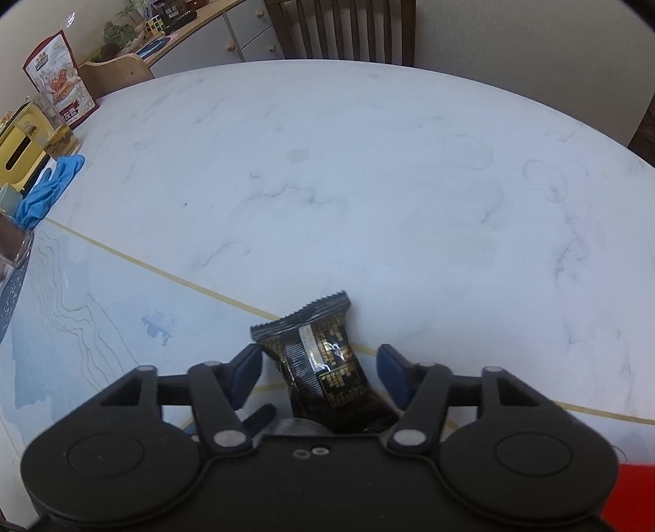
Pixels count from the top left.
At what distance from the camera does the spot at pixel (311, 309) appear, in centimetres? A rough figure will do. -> Approximately 15 cm.
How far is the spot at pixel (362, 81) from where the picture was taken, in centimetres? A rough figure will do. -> The spot at pixel (362, 81) sits about 28 cm away.
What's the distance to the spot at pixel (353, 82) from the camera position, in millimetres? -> Somewhere near 277 mm.
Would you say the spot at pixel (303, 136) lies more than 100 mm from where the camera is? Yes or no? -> yes
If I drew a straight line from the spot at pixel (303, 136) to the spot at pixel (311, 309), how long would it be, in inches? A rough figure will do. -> Approximately 7 in.
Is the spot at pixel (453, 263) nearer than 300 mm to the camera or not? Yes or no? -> yes
